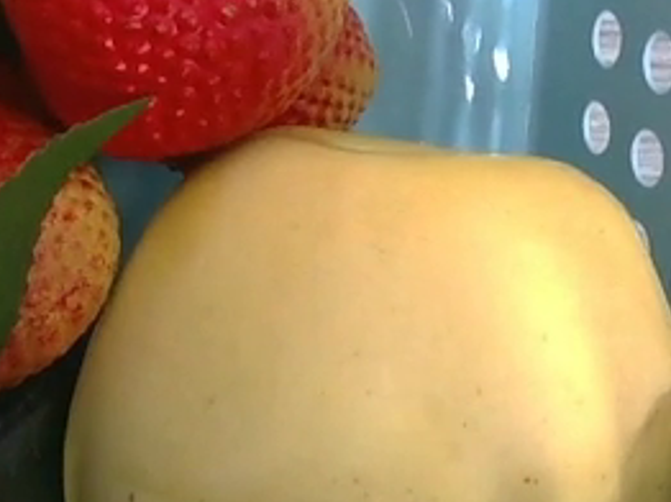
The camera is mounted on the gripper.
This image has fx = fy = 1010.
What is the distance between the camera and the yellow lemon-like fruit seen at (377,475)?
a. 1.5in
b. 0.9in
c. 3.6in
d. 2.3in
c
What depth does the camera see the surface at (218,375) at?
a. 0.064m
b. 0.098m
b
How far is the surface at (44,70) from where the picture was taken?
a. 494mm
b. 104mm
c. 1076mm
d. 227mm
b
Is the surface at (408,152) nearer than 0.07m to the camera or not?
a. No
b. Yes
a
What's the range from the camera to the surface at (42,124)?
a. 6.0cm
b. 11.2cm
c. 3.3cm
b
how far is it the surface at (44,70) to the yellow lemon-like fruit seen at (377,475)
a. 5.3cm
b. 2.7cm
a
